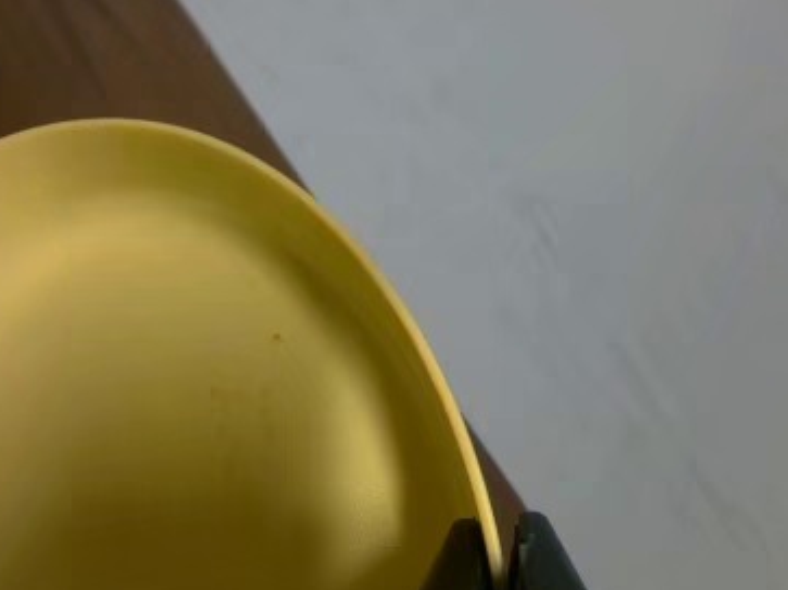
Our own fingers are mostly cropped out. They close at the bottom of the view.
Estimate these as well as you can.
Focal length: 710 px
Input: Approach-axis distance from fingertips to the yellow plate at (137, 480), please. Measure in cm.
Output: 4 centimetres
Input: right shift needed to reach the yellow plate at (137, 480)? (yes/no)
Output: No
